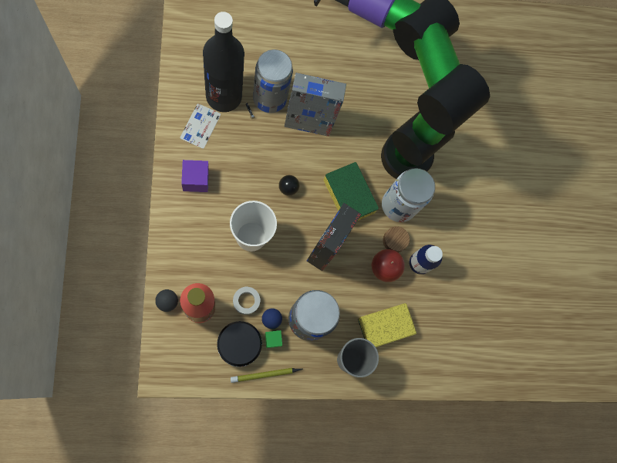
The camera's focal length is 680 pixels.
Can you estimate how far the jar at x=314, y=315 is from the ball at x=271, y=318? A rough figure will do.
0.1 meters.

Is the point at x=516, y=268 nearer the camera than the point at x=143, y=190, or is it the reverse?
The point at x=516, y=268.

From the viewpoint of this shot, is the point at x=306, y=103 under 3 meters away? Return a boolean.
True

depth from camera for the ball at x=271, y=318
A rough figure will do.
1.3 meters.

